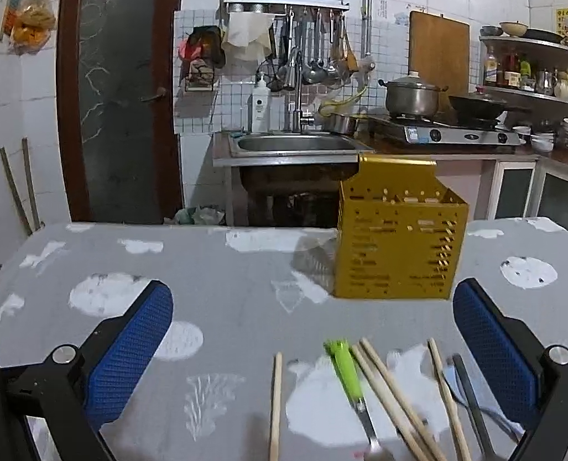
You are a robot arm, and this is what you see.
Operator: Please tell me whether the surface at <238, 171> or the upright yellow perforated caddy @ <399, 242> is farther from the camera.
a. the upright yellow perforated caddy @ <399, 242>
b. the surface at <238, 171>
Robot: b
Operator: Work out how far the upright yellow perforated caddy @ <399, 242> is from the surface at <504, 2>.
a. 2.3 m
b. 1.6 m
Robot: a
Operator: Please report the distance between the lens and the surface at <201, 101>.
a. 1.5 m
b. 0.8 m
Robot: a
Operator: what depth is the surface at <504, 2> at
a. 2.7 m
b. 4.9 m
c. 1.5 m
d. 0.8 m
Robot: c
Operator: Depth reading at the surface at <439, 31>?
a. 0.8 m
b. 2.7 m
c. 1.5 m
d. 0.5 m
Robot: c
Operator: What is the distance between the camera and the surface at <404, 165>?
a. 0.8 m
b. 0.4 m
Robot: b
